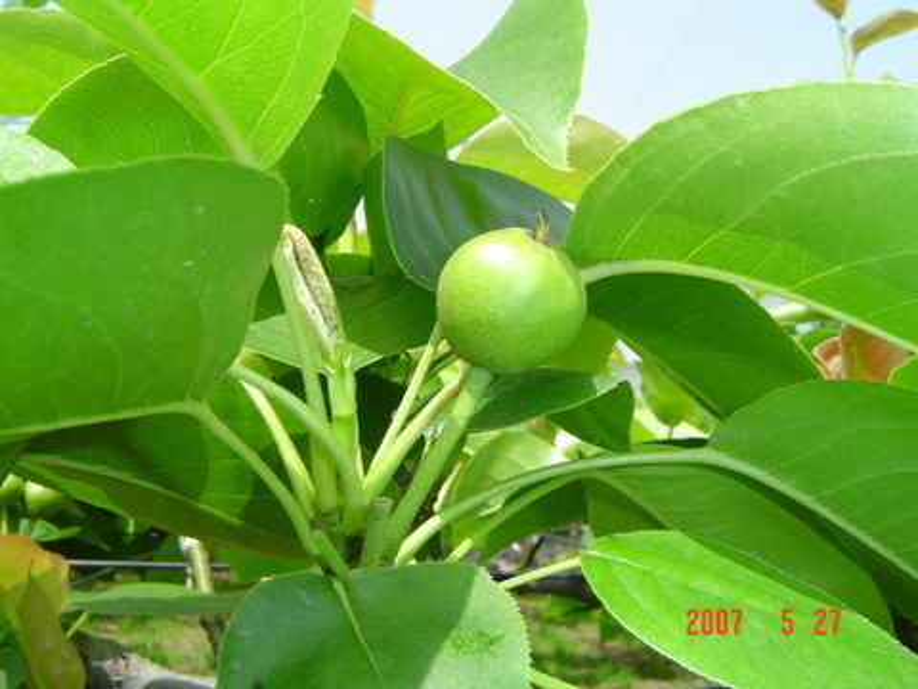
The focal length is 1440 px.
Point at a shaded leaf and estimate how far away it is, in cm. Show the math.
Position in the image: (174, 475)
Endpoints: (29, 448), (285, 513)
Size in the image = sqrt((285 - 29)^2 + (513 - 448)^2) = 264 px
Physical size: about 5.3 cm
Distance from the camera = focal length * physical size / size in the image = 1440 * 5.3 / 264 = 28.9 cm
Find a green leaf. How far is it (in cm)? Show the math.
Position in the image: (735, 525)
Endpoints: (605, 475), (884, 601)
Size in the image = sqrt((884 - 605)^2 + (601 - 475)^2) = 306 px
Physical size: about 6.4 cm
Distance from the camera = focal length * physical size / size in the image = 1440 * 6.4 / 306 = 30.1 cm
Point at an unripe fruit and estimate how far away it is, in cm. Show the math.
Position in the image: (509, 301)
Endpoints: (437, 305), (586, 295)
Size in the image = sqrt((586 - 437)^2 + (305 - 295)^2) = 149 px
Physical size: about 2.6 cm
Distance from the camera = focal length * physical size / size in the image = 1440 * 2.6 / 149 = 25.1 cm
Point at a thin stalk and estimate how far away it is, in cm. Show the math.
Position in the image: (532, 479)
Endpoints: (402, 544), (735, 464)
Size in the image = sqrt((735 - 402)^2 + (544 - 464)^2) = 342 px
Physical size: about 6.3 cm
Distance from the camera = focal length * physical size / size in the image = 1440 * 6.3 / 342 = 26.5 cm
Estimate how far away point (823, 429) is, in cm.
27.7
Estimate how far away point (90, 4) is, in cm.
21.7
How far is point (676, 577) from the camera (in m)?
0.252
